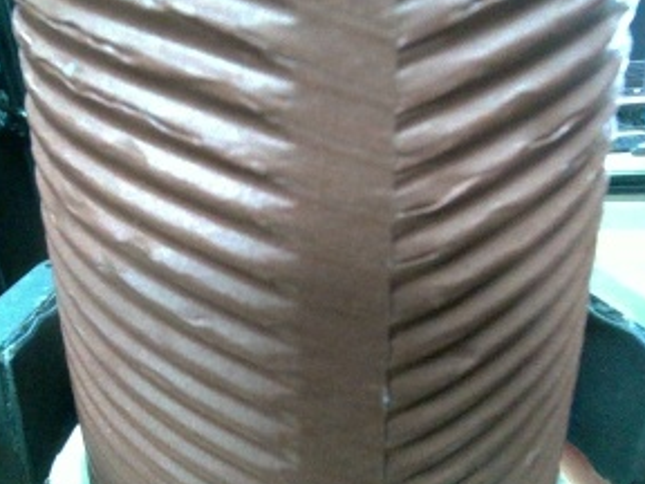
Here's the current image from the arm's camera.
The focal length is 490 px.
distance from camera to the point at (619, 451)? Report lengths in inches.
around 3.1 in
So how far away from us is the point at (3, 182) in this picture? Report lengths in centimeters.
around 107.0 cm
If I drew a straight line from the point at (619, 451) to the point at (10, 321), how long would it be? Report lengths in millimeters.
around 94 mm
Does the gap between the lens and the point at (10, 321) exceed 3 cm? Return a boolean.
true
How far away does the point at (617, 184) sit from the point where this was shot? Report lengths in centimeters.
around 96.9 cm
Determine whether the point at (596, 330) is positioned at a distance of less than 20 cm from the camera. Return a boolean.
true
